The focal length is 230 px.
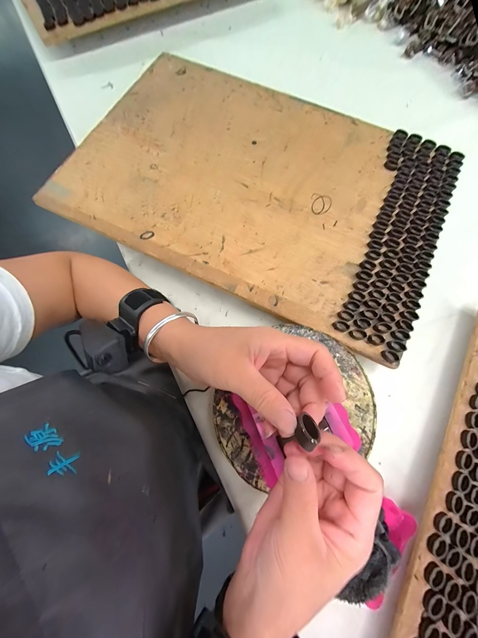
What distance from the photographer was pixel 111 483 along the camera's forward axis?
16.8cm

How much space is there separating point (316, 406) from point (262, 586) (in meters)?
0.118

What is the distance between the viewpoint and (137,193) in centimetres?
37.2

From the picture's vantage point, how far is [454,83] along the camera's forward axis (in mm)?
497

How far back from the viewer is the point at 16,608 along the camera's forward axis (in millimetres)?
104

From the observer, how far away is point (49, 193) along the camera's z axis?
37.4 cm

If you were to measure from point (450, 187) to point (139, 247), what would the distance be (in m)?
0.500

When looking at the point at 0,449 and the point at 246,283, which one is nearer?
the point at 0,449

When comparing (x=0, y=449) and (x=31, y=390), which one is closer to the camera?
(x=0, y=449)

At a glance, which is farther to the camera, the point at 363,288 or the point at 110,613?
the point at 363,288

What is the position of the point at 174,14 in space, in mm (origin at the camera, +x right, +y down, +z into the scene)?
(-132, -619, 476)

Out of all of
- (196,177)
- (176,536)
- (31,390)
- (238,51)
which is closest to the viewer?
(31,390)

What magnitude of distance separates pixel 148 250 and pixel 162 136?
0.685ft

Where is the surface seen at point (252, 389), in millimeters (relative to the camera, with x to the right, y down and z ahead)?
(9, 48, 160)

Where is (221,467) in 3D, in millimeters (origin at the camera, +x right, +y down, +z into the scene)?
(-24, 204, 322)

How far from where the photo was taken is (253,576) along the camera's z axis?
159mm

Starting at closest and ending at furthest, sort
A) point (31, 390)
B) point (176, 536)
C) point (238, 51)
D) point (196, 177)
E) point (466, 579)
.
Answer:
point (31, 390), point (176, 536), point (466, 579), point (196, 177), point (238, 51)

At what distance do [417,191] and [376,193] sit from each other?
0.212ft

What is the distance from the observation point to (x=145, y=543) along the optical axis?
0.176m

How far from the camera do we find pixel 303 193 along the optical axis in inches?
14.69

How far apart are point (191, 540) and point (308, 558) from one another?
17.8 cm

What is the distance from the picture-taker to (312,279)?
34.0 centimetres

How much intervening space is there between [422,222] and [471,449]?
1.031 feet
